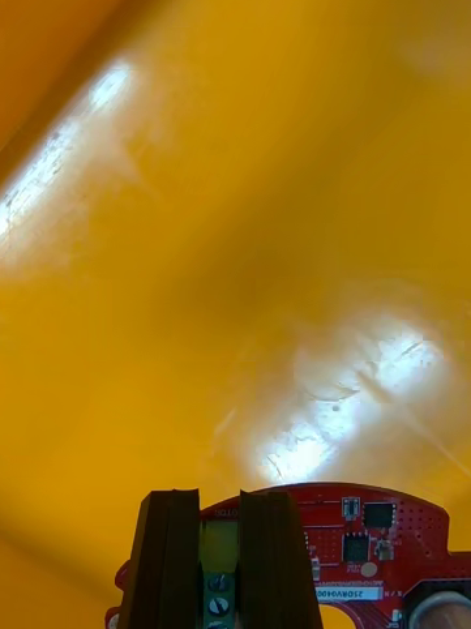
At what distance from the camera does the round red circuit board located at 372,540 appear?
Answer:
13 cm
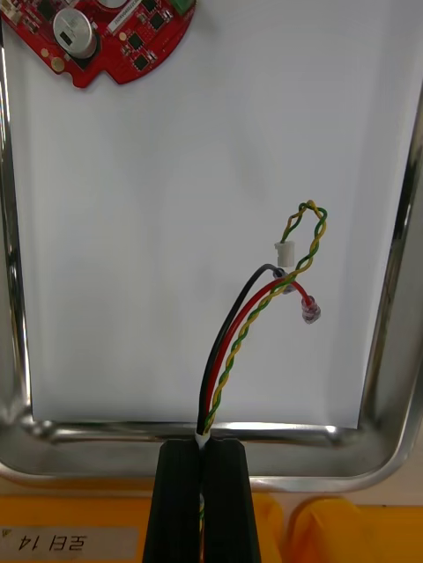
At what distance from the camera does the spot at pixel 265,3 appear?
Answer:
16 cm
